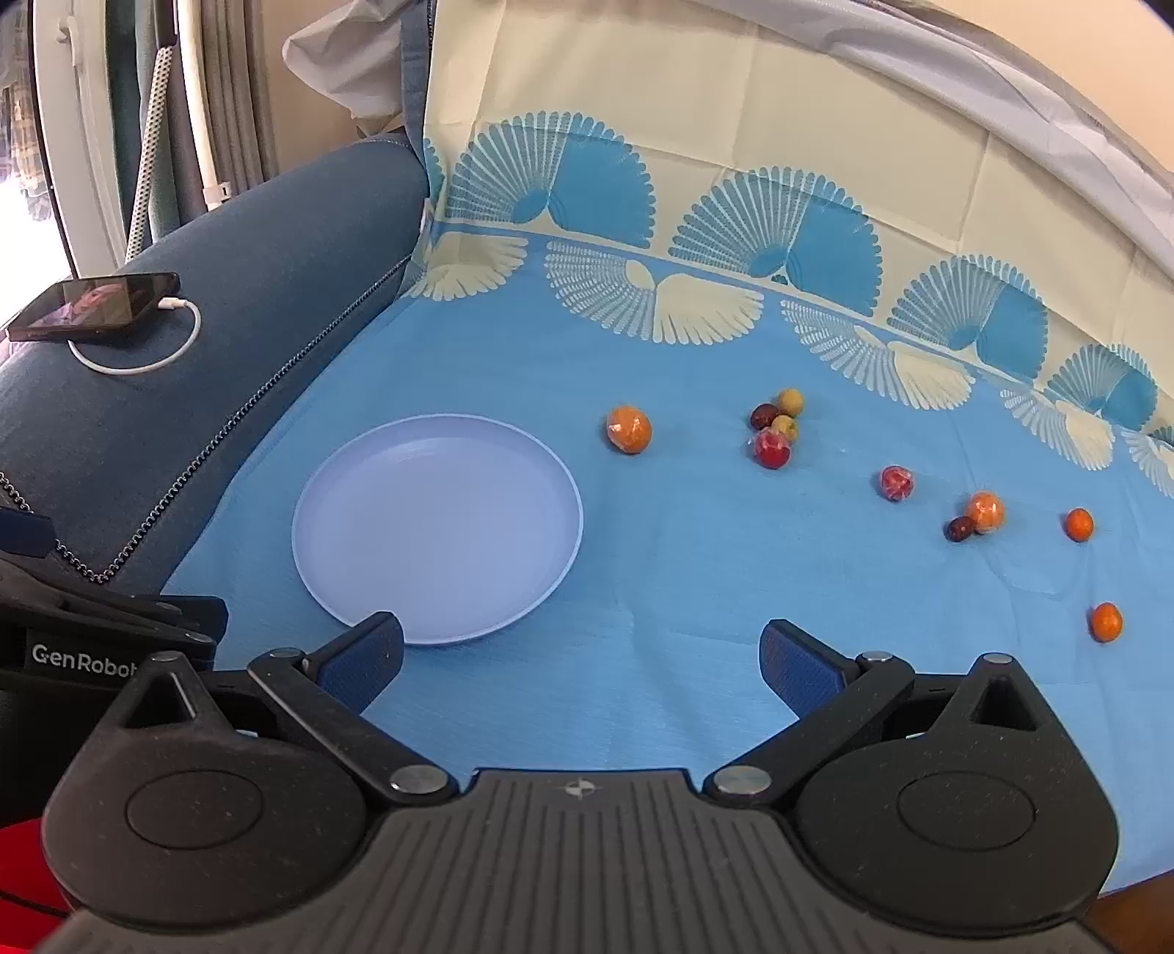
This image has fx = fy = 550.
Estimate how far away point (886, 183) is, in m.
0.527
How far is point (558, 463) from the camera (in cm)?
40.1
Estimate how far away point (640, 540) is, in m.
0.392
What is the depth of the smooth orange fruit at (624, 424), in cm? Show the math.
Actual size ~ 4.2 cm
Endpoints: (611, 411), (646, 446)
Apparent size = sqrt((646 - 611)**2 + (446 - 411)**2) = 49 px
Depth = focal length * actual size / apparent size = 550 * 4.2 / 49 = 47.1 cm
